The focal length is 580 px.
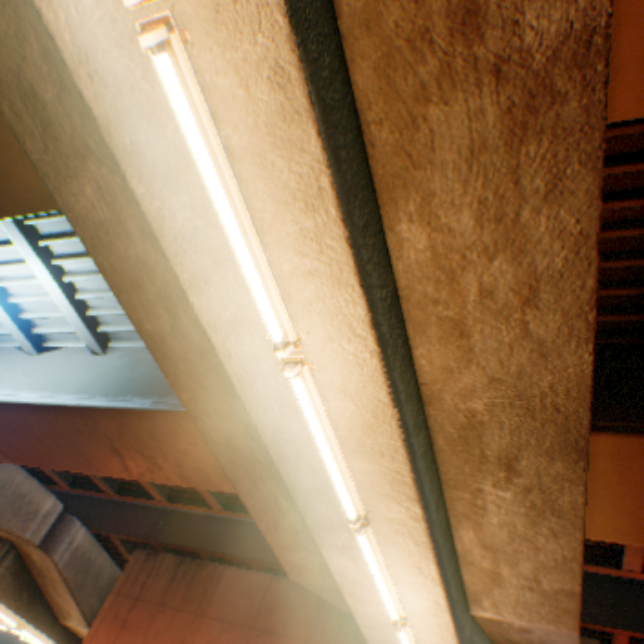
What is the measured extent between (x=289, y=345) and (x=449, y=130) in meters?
1.87

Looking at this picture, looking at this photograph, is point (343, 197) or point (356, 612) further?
point (356, 612)

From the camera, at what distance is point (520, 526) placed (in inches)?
253

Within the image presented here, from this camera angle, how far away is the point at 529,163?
395 centimetres

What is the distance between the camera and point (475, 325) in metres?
4.87

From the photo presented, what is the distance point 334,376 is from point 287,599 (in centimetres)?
1111

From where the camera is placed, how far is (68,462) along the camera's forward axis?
11.1m

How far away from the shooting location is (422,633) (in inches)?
303

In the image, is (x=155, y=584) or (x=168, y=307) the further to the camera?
(x=155, y=584)

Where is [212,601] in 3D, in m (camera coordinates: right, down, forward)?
(-2.87, 7.36, 14.25)

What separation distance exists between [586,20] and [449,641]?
724 centimetres

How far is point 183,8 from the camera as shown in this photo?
11.0 ft

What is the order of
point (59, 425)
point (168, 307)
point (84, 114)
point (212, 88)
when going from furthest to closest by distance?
point (59, 425) > point (168, 307) > point (84, 114) > point (212, 88)

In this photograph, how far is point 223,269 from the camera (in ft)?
14.6

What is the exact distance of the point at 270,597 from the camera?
13.9 m

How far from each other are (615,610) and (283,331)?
11.4 m

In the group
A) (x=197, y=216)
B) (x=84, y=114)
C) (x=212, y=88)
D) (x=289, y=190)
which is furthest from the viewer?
(x=84, y=114)

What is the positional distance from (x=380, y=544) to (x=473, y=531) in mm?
1188

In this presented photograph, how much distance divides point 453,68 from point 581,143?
88 centimetres

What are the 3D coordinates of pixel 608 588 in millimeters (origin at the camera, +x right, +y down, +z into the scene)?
(6151, 5777, 12239)

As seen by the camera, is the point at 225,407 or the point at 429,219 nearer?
the point at 429,219

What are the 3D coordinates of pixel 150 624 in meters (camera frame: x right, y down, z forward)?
(-4.53, 8.02, 14.13)

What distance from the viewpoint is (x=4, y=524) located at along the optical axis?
14.7 meters
